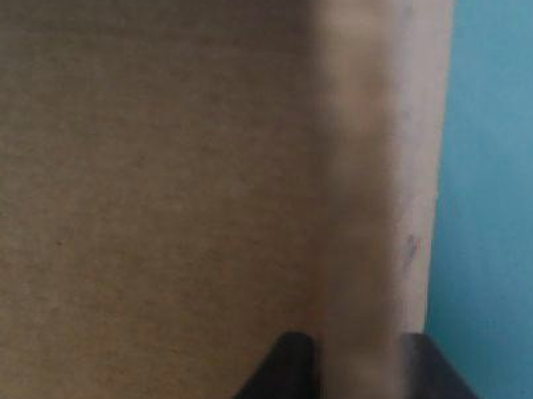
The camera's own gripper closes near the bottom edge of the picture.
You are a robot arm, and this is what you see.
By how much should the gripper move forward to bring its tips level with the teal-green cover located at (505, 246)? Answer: About 4.1 inches.
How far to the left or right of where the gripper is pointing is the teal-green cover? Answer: Right 2.1 inches.
